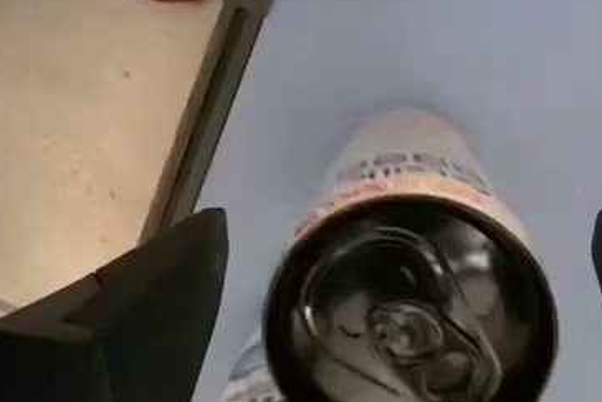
From the fingertips, how would one move along the gripper's axes to arrive at the upright can @ (407, 303)? [centimetres] 0.3 left / 0.6 down / 1.4 back
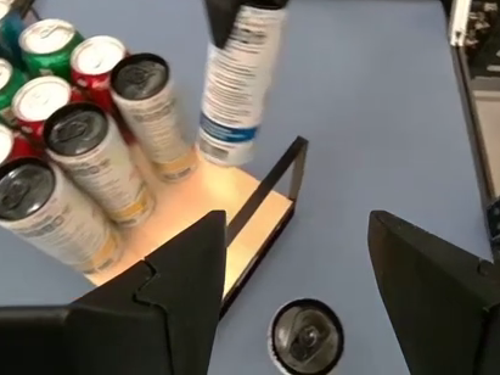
From the fingertips, how would one move along the gripper's axes to arrive at the white can @ (239, 82)? [centimetres] 3.0 left / 0.3 up / 23.6 forward
